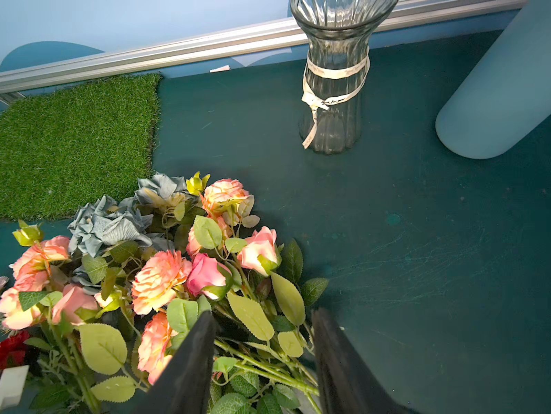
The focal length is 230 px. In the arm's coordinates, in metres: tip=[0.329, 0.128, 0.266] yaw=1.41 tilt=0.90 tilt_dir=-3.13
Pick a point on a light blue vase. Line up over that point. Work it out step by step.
Light blue vase: at (508, 94)
Where the gripper would land: (300, 314)
Gap right in the picture ≈ 0.235 m
Gap up in the picture ≈ 0.202 m
Picture right, in the arm's axes = (cos(yaw), sin(yaw)) = (cos(1.41), sin(1.41)) = (0.160, 0.987)
Picture up, in the arm's axes = (-sin(yaw), cos(yaw)) = (-0.987, 0.160)
Move = gap right × picture right + gap up × picture up = 0.235 × (0.160, 0.987) + 0.202 × (-0.987, 0.160) = (-0.162, 0.264) m
Target = tip + move = (0.329, 0.128) + (-0.162, 0.264) = (0.167, 0.392) m
Length of the move = √((-0.162)² + 0.264²) = 0.310 m
Lined up before the move (within 0.02 m)? 0.310 ≥ 0.02, so no
